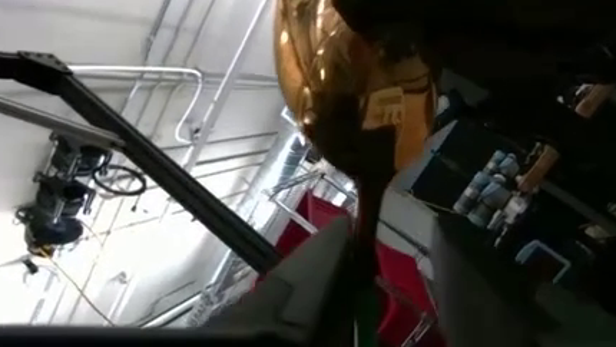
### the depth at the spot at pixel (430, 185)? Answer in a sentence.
From the viewpoint of this photo, the spot at pixel (430, 185) is 467.5 centimetres away.

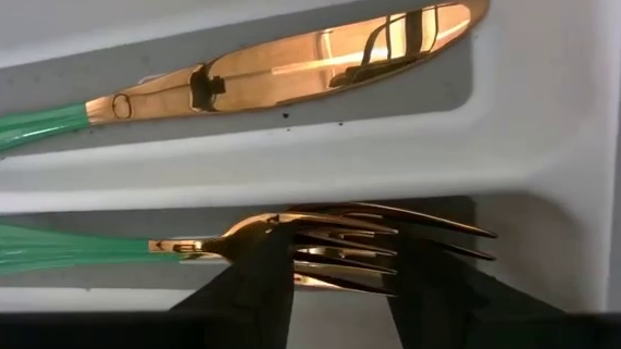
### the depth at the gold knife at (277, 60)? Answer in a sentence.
From the viewpoint of this photo, the gold knife at (277, 60) is 9.8 centimetres away.

